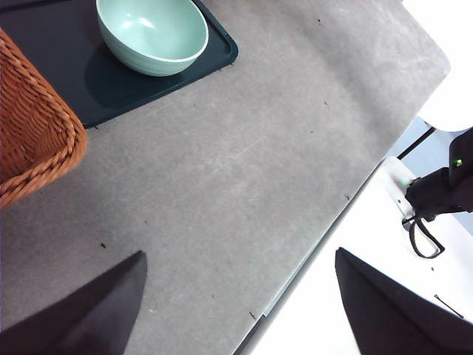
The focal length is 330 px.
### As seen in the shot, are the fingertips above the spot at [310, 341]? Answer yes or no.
yes

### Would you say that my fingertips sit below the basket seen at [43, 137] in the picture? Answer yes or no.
yes

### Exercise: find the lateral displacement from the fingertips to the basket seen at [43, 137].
0.167 m to the left

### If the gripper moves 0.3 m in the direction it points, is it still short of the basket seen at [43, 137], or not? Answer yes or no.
no

